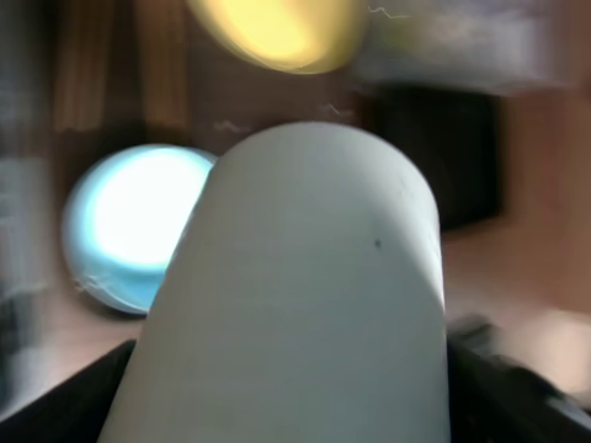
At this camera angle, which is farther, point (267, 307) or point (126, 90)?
point (126, 90)

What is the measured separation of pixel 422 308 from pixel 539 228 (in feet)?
2.52

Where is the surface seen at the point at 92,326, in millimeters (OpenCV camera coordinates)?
(-155, 80, 299)

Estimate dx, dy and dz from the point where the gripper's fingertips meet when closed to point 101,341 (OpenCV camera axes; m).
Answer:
(-0.147, 0.059, 0.208)

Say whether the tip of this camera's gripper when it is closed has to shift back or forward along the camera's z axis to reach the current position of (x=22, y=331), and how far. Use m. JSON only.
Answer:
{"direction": "forward", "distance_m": 0.171}

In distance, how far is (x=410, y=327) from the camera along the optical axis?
7.3 centimetres

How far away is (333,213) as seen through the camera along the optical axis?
0.264ft

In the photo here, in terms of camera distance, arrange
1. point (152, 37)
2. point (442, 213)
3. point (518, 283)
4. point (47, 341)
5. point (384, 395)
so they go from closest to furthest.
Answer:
1. point (384, 395)
2. point (47, 341)
3. point (152, 37)
4. point (442, 213)
5. point (518, 283)

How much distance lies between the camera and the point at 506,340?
0.67 m

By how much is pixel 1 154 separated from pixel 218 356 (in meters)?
0.28

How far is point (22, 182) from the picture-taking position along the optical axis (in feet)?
0.87

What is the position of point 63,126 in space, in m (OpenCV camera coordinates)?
(-0.168, -0.069, 0.284)

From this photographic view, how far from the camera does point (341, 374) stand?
0.06 m

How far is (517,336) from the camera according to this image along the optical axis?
68.8 centimetres

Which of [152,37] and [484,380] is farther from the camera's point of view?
[152,37]

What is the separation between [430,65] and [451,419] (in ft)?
1.74

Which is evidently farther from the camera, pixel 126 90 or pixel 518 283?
pixel 518 283

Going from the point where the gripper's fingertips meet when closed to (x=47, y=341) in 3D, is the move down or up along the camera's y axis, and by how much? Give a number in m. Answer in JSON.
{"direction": "down", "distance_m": 0.053}

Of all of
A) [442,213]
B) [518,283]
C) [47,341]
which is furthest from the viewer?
[518,283]

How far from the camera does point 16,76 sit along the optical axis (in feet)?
0.86

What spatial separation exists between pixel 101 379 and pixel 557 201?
86.4 cm

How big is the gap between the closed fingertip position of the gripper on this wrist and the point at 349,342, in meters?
0.04

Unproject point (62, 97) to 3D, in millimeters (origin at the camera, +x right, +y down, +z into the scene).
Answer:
(-169, -89, 283)

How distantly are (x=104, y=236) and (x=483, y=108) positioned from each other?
557mm

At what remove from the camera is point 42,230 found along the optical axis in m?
0.28

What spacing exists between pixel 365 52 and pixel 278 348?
17.87 inches

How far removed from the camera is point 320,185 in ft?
0.28
